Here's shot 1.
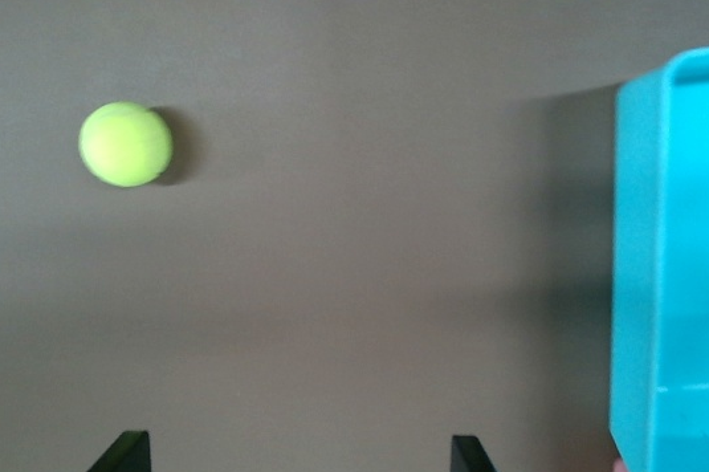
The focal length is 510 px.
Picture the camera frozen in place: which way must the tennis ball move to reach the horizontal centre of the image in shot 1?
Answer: Right.
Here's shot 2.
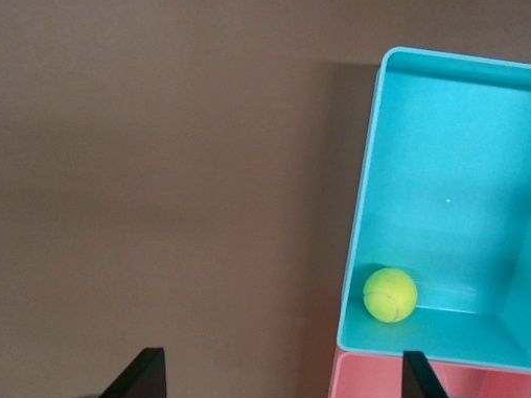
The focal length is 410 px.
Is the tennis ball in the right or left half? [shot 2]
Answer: Right.
